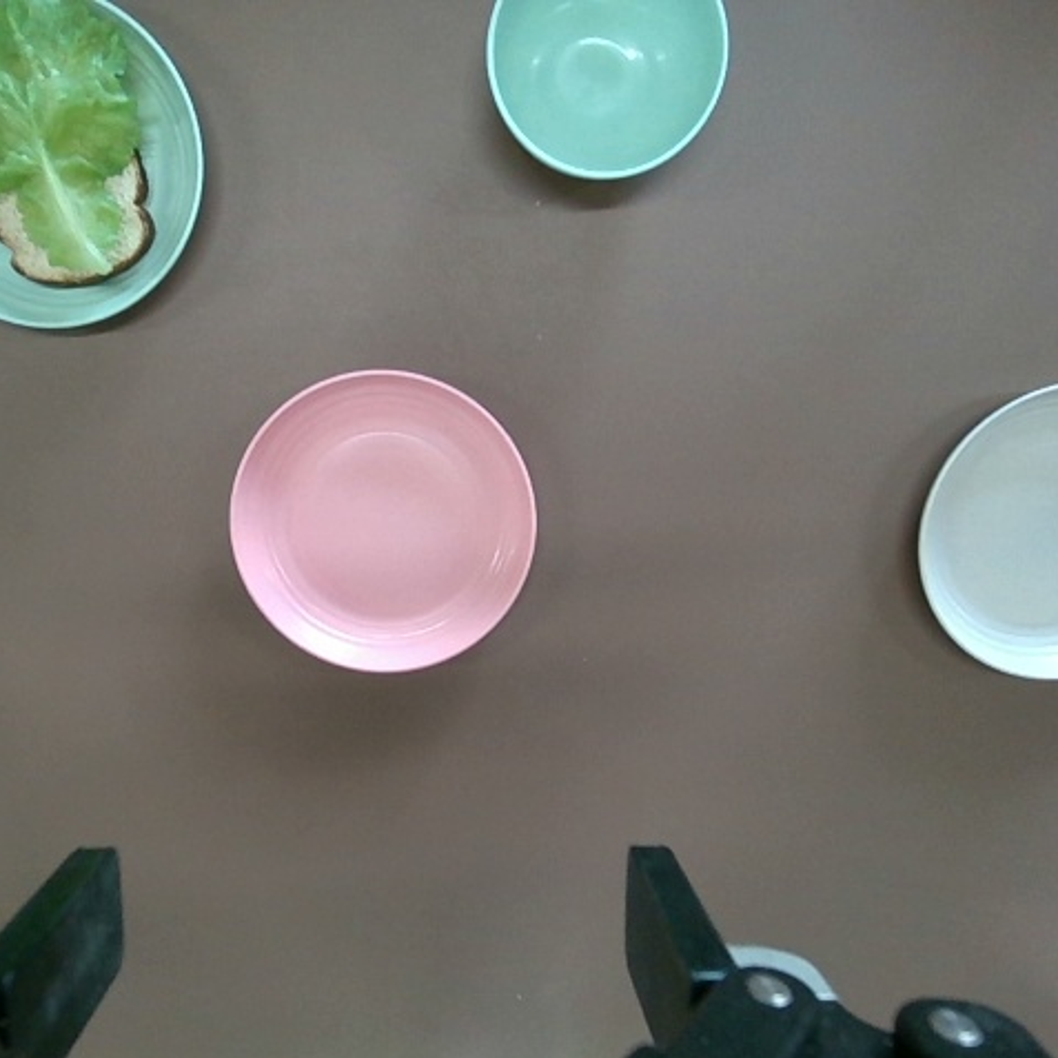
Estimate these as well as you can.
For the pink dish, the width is 20 cm.
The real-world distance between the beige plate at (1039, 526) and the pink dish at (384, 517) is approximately 43 cm.
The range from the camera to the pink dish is 58 cm.
